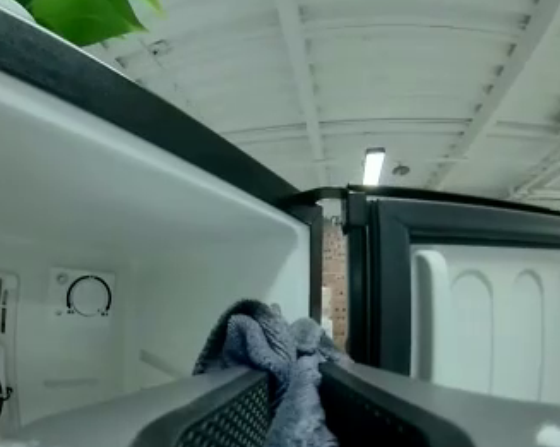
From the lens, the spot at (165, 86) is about 215 cm away.
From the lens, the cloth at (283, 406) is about 9 cm away.
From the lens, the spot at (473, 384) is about 13 cm away.
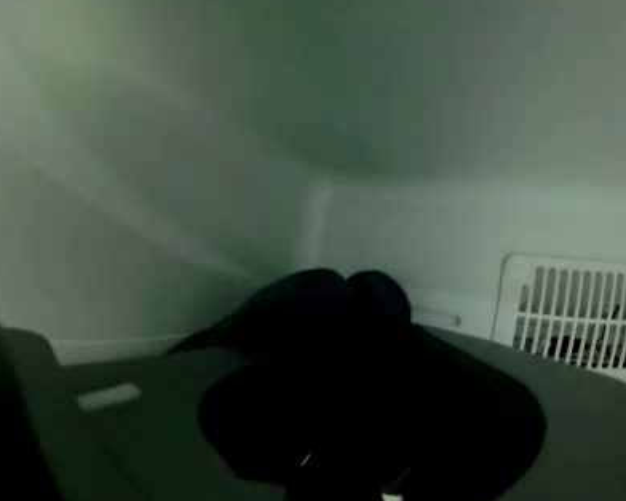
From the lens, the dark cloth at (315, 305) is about 9 cm away.
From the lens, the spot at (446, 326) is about 10 cm away.
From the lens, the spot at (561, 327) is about 7 cm away.
